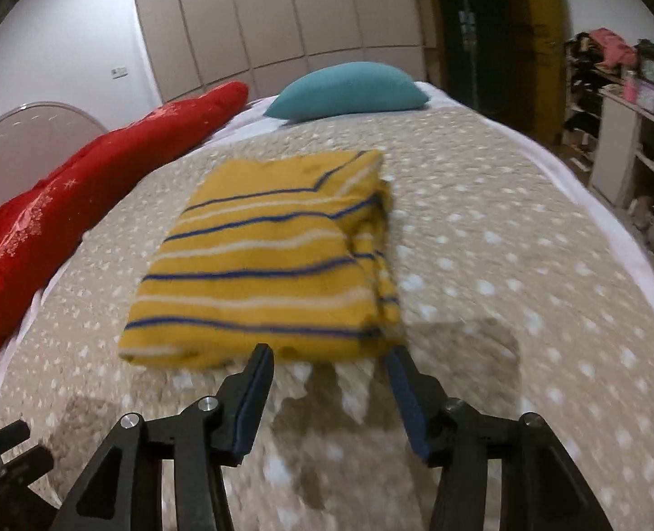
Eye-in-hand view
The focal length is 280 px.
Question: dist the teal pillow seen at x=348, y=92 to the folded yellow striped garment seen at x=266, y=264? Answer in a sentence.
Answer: It comes to 24.8 inches.

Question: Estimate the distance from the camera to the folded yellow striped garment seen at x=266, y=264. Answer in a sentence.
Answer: I'd estimate 7.0 inches.

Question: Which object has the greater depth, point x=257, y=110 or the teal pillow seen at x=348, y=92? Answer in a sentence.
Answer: That would be point x=257, y=110.

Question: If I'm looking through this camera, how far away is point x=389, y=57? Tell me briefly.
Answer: Looks like 61.7 inches.

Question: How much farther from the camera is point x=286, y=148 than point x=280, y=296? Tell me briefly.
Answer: About 13.0 inches further away.

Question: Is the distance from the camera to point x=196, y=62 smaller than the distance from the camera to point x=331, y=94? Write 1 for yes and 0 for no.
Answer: 0

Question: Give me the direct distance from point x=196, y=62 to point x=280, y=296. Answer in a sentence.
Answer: It's about 93.6 inches.

